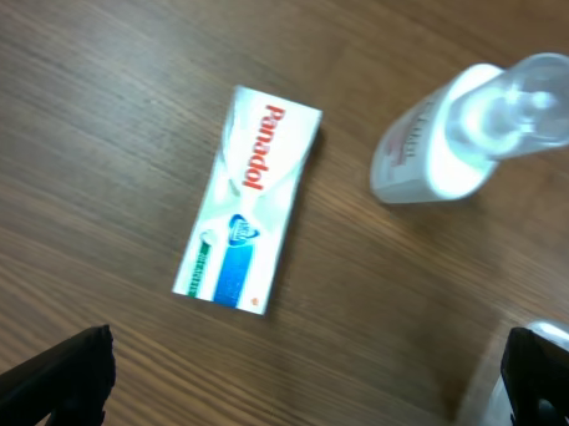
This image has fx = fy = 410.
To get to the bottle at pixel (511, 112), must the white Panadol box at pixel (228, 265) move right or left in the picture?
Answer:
right
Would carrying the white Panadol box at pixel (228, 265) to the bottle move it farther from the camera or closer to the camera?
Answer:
closer
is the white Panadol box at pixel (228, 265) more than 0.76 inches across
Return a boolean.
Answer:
true
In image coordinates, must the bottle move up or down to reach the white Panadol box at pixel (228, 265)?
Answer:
down
